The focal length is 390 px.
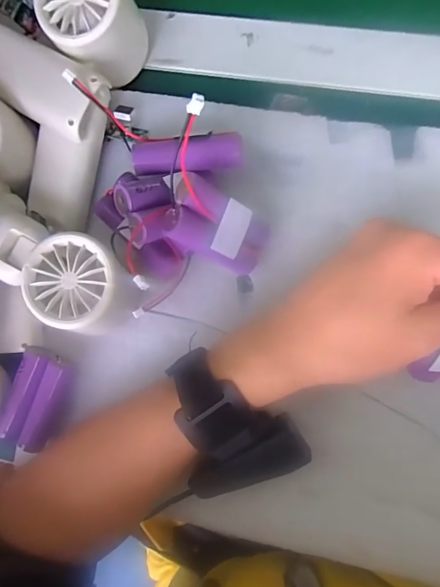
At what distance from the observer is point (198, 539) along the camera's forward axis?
0.366 metres

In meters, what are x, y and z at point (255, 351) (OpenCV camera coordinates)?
(0.017, 0.031, 0.198)

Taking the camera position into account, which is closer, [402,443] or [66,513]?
[66,513]

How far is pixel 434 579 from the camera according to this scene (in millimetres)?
234

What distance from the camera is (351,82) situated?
29.0 cm

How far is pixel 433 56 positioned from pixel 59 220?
0.276 m

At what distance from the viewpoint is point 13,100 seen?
0.865 feet

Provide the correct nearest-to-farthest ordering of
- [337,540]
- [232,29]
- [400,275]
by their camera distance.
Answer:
[400,275] → [337,540] → [232,29]

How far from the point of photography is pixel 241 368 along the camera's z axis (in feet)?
0.642

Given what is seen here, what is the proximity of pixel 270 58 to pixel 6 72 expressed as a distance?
17.3 cm

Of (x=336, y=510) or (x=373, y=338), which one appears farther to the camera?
(x=336, y=510)

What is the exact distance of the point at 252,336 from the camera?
8.21 inches

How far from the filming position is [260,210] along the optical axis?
10.69 inches

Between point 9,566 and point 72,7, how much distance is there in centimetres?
31.8

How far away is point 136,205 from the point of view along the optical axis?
0.231m

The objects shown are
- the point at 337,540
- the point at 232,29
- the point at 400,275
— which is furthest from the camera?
the point at 232,29

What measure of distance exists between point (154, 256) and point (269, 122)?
0.119 meters

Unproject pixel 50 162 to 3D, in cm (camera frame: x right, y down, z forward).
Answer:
(-11.5, -8.5, 27.4)

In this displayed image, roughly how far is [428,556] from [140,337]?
0.236 m

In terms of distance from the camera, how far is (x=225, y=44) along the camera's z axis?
30.2cm

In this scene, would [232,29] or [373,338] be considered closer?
[373,338]

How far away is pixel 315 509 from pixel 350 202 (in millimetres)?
203

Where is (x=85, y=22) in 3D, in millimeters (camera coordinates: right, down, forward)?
(-81, -157, 254)
